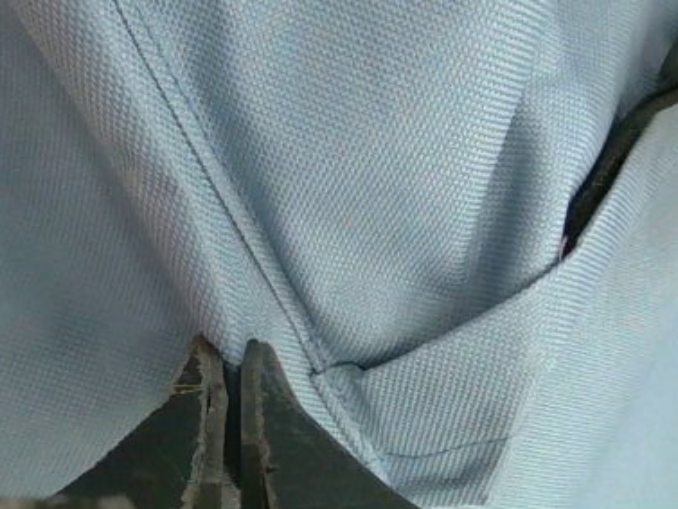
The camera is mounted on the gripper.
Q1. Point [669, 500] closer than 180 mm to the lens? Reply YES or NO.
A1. NO

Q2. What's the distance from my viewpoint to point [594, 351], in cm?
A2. 21.5 cm

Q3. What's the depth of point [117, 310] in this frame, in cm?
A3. 15.2 cm

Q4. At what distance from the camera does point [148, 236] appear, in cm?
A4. 13.8 cm

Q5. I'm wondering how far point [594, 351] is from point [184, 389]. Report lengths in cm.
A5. 13.6 cm

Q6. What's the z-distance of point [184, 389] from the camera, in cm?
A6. 11.2 cm

